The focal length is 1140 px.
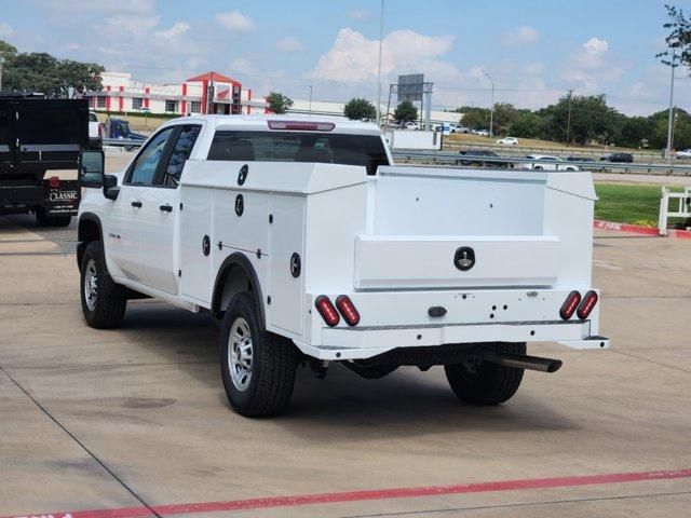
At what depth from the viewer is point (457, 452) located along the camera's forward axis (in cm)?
731

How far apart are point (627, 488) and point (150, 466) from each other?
2.79 meters

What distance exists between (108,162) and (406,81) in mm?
40137

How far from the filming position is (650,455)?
24.2 feet

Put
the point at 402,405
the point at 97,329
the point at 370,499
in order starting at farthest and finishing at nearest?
the point at 97,329 → the point at 402,405 → the point at 370,499

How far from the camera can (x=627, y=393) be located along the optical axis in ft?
30.9

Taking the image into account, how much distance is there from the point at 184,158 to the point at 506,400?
11.0 feet

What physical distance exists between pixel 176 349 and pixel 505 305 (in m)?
4.01

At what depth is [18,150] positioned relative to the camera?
19828mm

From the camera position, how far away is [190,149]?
31.3 feet

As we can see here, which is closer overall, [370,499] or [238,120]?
[370,499]

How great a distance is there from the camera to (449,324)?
737cm

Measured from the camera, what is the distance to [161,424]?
25.3ft

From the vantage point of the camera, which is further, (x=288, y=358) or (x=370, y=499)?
(x=288, y=358)

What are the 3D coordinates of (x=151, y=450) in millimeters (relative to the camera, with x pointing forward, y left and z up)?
(7035, 1199, -1185)

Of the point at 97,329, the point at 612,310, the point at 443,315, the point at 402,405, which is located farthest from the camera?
the point at 612,310

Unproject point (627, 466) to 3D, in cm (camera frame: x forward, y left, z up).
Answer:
(712, -177, -130)

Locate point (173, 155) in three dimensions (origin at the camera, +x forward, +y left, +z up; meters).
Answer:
(9.83, 1.49, 0.89)

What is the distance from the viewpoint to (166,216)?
9383 millimetres

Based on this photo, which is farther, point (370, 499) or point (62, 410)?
point (62, 410)

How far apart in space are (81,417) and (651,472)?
3.79 metres

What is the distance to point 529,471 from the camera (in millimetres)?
6945

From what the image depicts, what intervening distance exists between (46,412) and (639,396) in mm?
4703
